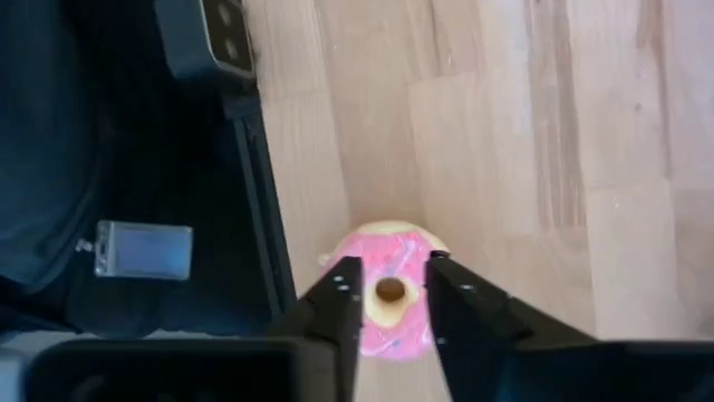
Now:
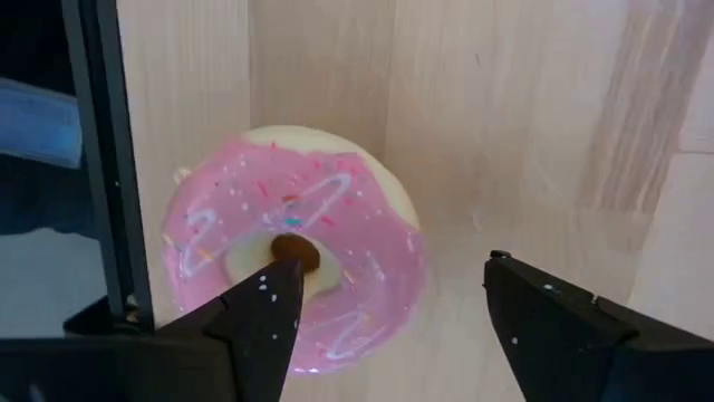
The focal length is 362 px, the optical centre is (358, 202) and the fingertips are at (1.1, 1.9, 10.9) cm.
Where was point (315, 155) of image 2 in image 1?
[395, 234]
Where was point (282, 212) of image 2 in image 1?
[385, 266]
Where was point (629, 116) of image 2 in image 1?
[552, 176]
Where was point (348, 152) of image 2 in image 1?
[411, 229]
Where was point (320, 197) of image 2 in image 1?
[402, 254]
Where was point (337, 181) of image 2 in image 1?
[408, 245]
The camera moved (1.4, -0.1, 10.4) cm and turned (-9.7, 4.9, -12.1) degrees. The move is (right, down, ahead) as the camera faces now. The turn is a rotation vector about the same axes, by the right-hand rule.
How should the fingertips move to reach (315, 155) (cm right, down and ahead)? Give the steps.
Same point in image 1: (395, 234)
Lens distortion: small
Corrected for the turn = (395, 234) rotated by (9.7, -4.9, 12.1) degrees = (363, 177)
Disparity in x = 363 − 315 = 48 px
Pixels from centre = 363 − 358 = 5 px
Depth = (focal length × move right − pixels from centre × move ahead) ÷ disparity = (362 × 1.4 − 5 × 10.4) ÷ 48 = (506.8 − 52) ÷ 48 = 454.8 ÷ 48 = 9.5 cm
Right of the camera = (x − centre x) × depth ÷ focal length = (315 − 358) × 9.5 ÷ 362 = -1.1 cm
Down from the camera = (y − centre y) × depth ÷ focal length = (155 − 202) × 9.5 ÷ 362 = -1.2 cm
From the fingertips = (right, down, depth) − fingertips = (-1.1, -1.2, 9.5) − (1.1, 1.9, 10.9) = (-2.2, -3.1, -1.4) cm
Would the fingertips close on that exact spot? no
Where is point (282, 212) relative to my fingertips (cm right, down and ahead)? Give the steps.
Same point in image 1: (385, 266)
Lens distortion: small
Corrected for the turn = (385, 266) rotated by (9.7, -4.9, 12.1) degrees = (347, 205)
Disparity in x = 347 − 282 = 65 px
Pixels from centre = 347 − 358 = -11 px
Depth = (focal length × move right − pixels from centre × move ahead) ÷ disparity = (362 × 1.4 − (-11) × 10.4) ÷ 65 = (506.8 − (-114.4)) ÷ 65 = 621.2 ÷ 65 = 9.6 cm
Right of the camera = (x − centre x) × depth ÷ focal length = (282 − 358) × 9.6 ÷ 362 = -2.0 cm
Down from the camera = (y − centre y) × depth ÷ focal length = (212 − 202) × 9.6 ÷ 362 = 0.3 cm
From the fingertips = (right, down, depth) − fingertips = (-2.0, 0.3, 9.6) − (1.1, 1.9, 10.9) = (-3.1, -1.6, -1.3) cm
Would the fingertips close on that exact spot? no
